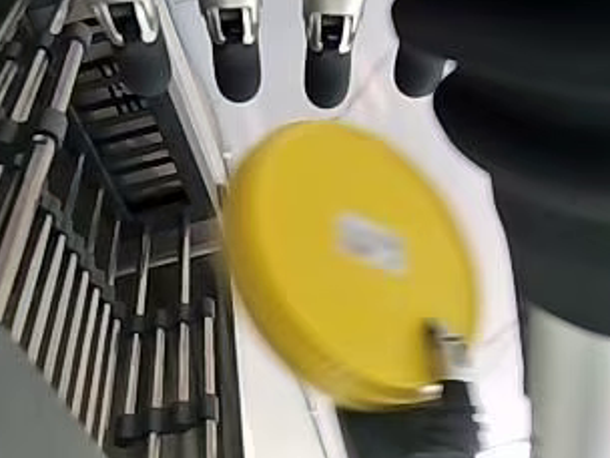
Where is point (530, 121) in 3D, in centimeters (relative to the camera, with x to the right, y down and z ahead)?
(2.2, -1.0, 6.0)

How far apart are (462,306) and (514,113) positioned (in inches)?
13.81

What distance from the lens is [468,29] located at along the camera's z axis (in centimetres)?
5.9

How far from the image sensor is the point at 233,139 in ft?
2.30

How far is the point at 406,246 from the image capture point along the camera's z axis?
402 mm

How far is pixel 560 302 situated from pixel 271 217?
280 mm

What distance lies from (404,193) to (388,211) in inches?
0.95

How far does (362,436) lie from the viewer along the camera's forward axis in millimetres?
335

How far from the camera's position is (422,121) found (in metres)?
0.69

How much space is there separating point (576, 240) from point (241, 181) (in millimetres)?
298

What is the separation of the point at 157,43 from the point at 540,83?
13.1cm

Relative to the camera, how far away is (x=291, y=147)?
38.0 cm

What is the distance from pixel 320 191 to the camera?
1.248 feet

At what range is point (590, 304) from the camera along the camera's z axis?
68mm

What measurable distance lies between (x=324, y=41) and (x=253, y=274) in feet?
0.60

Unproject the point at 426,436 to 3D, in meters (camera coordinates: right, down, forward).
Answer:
(0.064, 0.109, 0.330)

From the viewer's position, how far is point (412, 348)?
35.7 centimetres

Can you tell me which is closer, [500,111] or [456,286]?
[500,111]

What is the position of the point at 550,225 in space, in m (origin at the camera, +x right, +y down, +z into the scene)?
(0.025, 0.000, 0.064)
